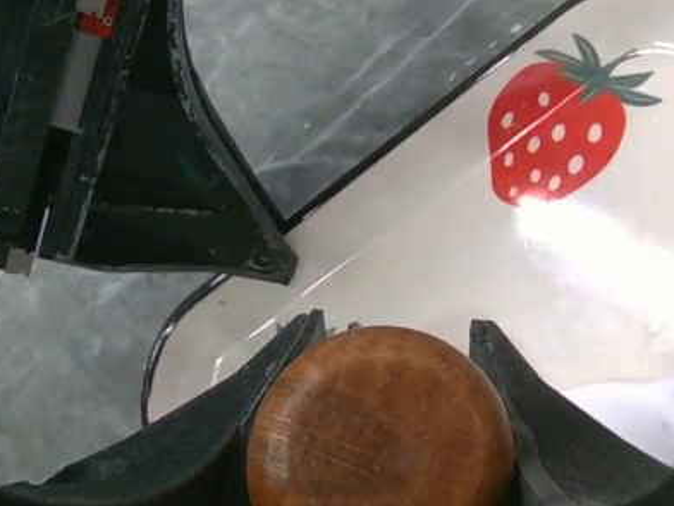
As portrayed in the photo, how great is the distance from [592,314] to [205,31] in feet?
0.772

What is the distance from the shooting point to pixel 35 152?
21.4cm

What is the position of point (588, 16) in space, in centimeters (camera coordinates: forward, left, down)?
(23.9, -8.4, -7.9)

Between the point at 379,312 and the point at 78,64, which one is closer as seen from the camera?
the point at 78,64

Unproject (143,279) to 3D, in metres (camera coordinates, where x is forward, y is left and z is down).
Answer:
(0.351, 0.086, 0.012)

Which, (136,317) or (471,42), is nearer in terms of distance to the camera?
(471,42)

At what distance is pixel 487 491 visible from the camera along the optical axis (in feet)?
0.259

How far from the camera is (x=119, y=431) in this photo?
337 millimetres

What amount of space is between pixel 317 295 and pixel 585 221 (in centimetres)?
10.6

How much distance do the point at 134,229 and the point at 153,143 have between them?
32mm

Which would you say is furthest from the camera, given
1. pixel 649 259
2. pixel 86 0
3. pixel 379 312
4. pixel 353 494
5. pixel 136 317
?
pixel 136 317

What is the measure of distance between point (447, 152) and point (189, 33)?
171 millimetres

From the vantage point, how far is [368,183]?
0.273m

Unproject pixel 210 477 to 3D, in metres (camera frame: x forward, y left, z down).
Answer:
(0.076, 0.012, 0.022)

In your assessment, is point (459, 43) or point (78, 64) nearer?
point (78, 64)

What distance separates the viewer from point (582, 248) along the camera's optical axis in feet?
0.769

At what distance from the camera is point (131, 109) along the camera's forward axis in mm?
229

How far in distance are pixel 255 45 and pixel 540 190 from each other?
162 mm

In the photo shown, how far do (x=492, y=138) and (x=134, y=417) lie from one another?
0.194 meters

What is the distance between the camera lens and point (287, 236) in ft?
0.954

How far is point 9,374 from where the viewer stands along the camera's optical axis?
38.9 cm

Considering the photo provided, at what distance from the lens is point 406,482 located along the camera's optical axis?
0.257 feet

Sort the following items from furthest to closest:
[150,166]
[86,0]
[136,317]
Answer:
[136,317] → [150,166] → [86,0]
